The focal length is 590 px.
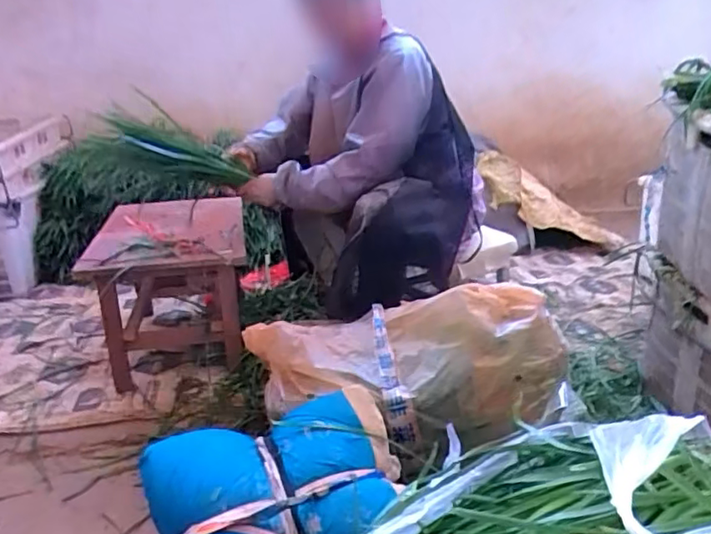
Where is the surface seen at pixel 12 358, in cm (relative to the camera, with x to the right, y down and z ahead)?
(-86.1, 22.9, 147.4)

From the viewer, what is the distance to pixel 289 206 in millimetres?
1391

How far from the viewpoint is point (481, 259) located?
147.5cm

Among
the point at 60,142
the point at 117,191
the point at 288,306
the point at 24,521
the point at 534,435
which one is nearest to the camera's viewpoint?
the point at 534,435

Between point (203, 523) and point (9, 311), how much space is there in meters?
1.252

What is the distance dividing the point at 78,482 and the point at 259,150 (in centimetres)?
84.8

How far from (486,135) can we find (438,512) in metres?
1.733

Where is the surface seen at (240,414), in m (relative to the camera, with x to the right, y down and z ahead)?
(-0.256, 0.328, 1.310)

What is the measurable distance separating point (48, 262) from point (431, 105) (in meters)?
1.253

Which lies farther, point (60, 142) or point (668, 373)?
point (60, 142)

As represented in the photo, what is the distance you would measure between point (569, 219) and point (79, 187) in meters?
1.602

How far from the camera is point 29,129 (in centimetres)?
194.4

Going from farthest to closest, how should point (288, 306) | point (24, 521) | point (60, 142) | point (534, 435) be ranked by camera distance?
point (60, 142) > point (288, 306) > point (24, 521) > point (534, 435)

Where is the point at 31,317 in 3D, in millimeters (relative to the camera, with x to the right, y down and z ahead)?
(-923, 144, 1674)

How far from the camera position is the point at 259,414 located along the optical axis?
1.299 metres

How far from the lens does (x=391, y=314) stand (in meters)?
1.147

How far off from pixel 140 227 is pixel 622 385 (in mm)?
1206

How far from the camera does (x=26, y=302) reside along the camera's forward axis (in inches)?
68.38

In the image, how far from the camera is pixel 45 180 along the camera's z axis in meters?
1.888

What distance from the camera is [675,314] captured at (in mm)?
1198

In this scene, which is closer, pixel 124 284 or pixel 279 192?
pixel 279 192

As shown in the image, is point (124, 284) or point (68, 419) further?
point (124, 284)

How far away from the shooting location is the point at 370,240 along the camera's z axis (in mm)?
1272
